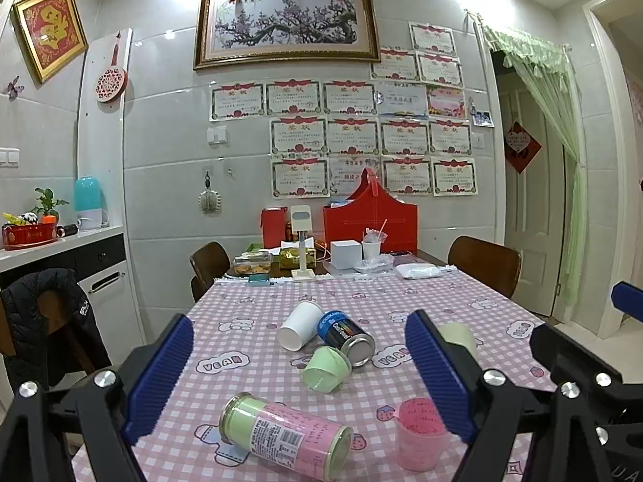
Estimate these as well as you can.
**Question:** Not the length, the width: how wide is the white paper cup @ 299,327 (inches)? Round it.
**Answer:** about 2 in

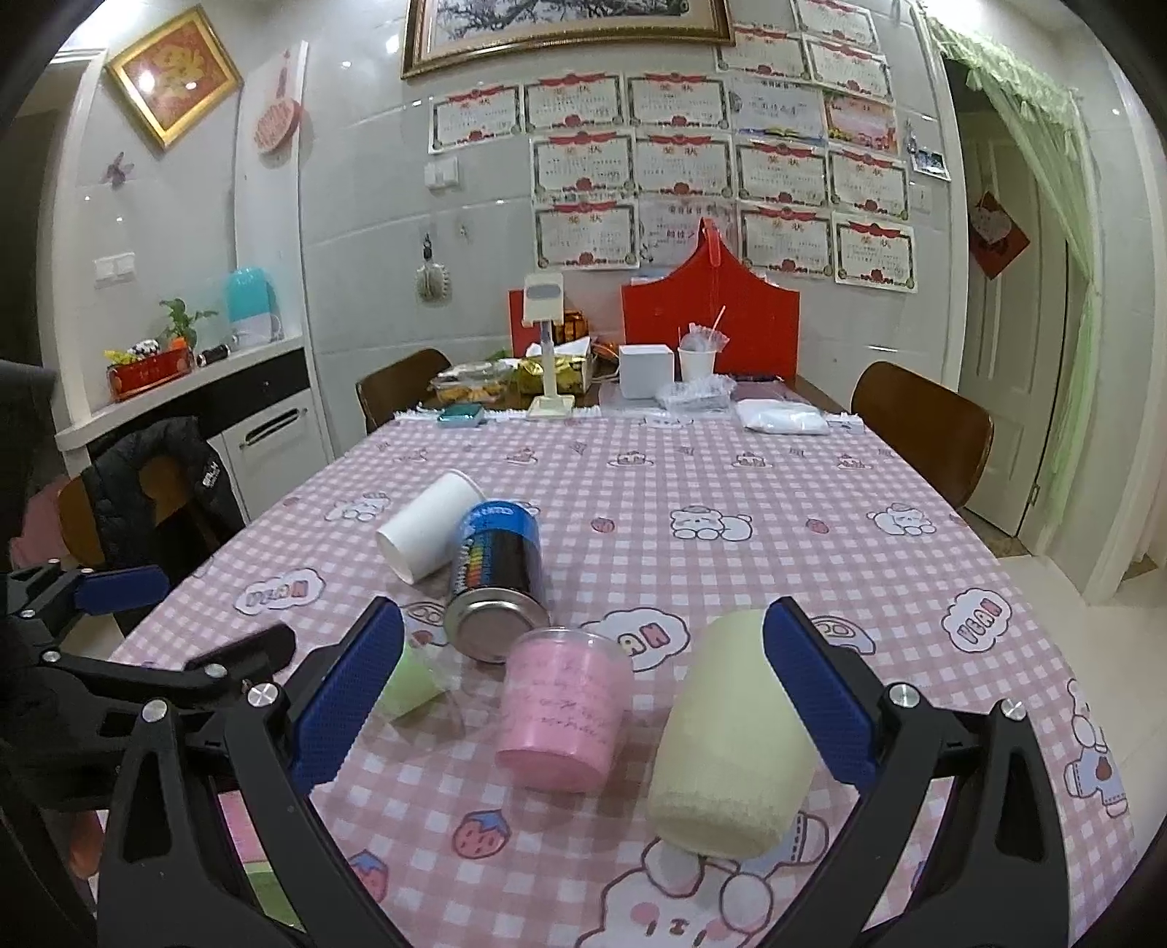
**Question:** Not the length, the width: how wide is the blue can @ 496,574 (inches)? Round it.
**Answer:** about 2 in

